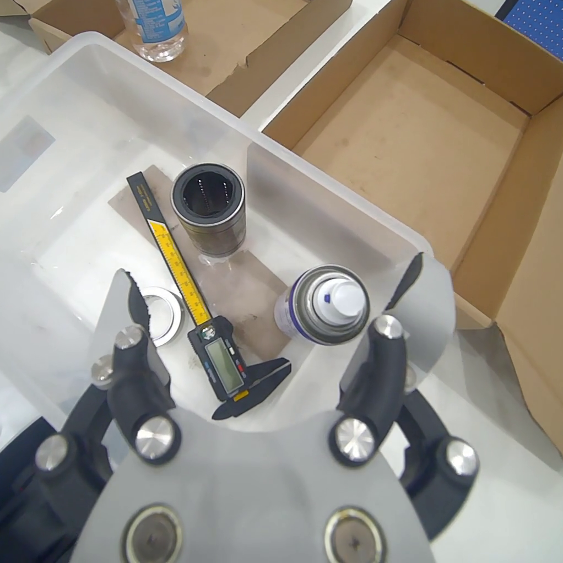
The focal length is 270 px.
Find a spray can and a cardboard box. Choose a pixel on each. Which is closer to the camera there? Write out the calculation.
Spray can: at (324, 307), depth ≈ 12.5 cm
Cardboard box: at (439, 113), depth ≈ 29.5 cm
Depths: 12.5 < 29.5
Closer to the camera: spray can
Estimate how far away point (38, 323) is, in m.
0.18
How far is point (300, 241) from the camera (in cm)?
24.4
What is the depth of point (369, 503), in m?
0.05
